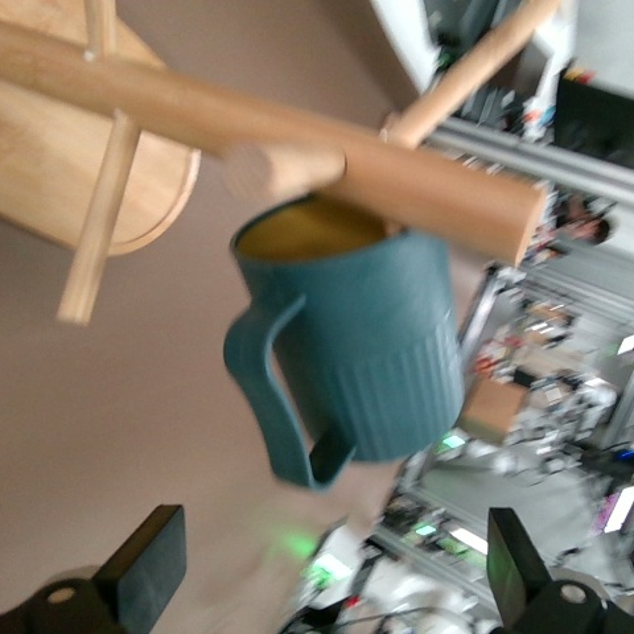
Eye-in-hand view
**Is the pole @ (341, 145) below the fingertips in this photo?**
No.

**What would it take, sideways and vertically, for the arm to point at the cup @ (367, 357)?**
Translate 0.009 m right and 0.049 m up.

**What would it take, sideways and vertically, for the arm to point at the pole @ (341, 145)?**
Translate 0.001 m right and 0.116 m up.

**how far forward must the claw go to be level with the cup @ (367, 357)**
Approx. 0.016 m.

